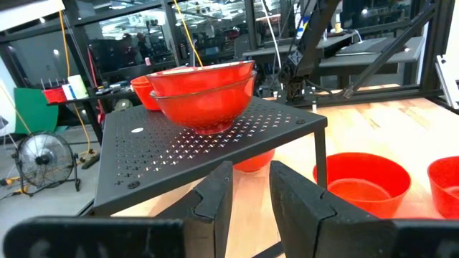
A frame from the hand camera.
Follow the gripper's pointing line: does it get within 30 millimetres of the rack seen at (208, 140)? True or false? false
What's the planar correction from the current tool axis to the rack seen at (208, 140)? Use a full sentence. The in-plane displacement from the gripper axis to the rack seen at (208, 140) amounts to 0.035 metres to the left and 0.039 metres down.
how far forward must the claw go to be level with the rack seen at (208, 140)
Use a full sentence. For the fingertips to be even with the rack seen at (208, 140), the arm must advance 0.134 metres.
